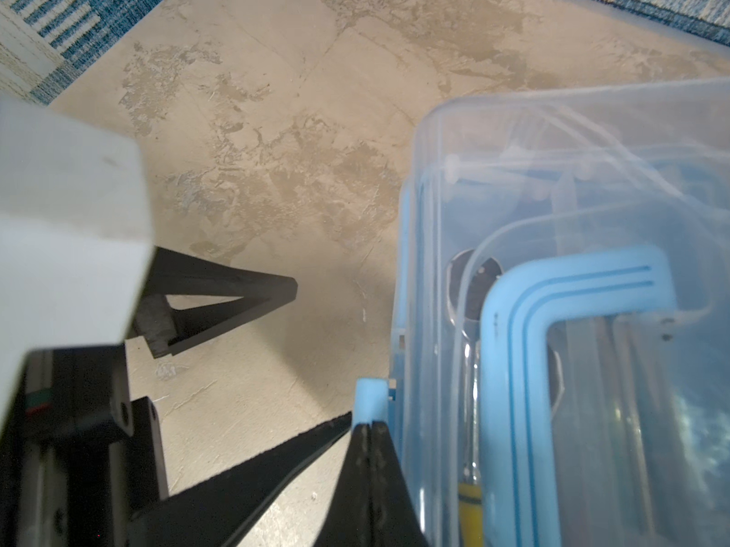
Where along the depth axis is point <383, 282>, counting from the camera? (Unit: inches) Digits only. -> 9.2
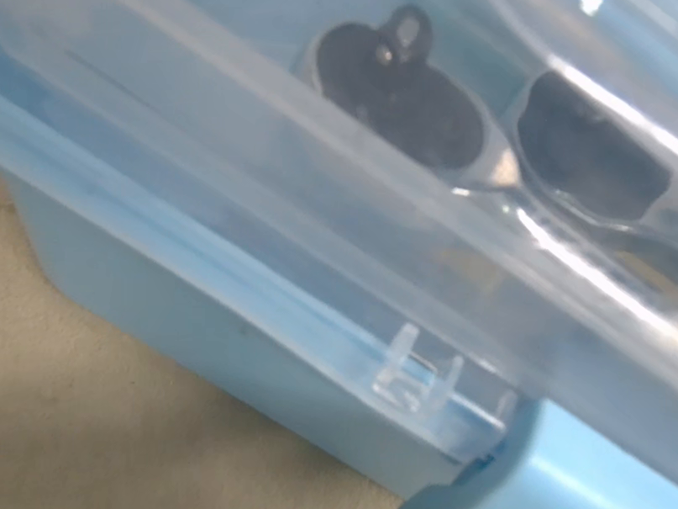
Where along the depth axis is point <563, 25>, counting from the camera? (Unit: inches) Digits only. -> 2.6
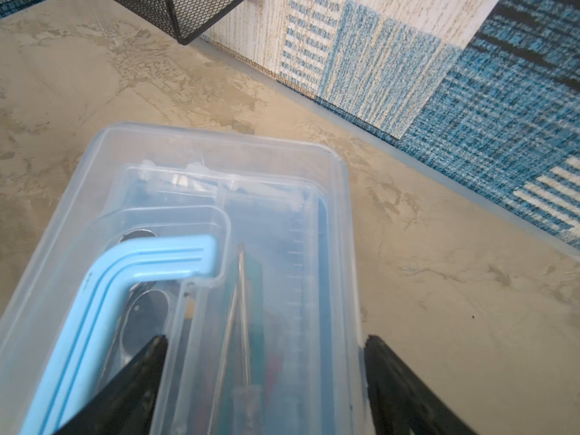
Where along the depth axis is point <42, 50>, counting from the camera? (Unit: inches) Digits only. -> 12.3
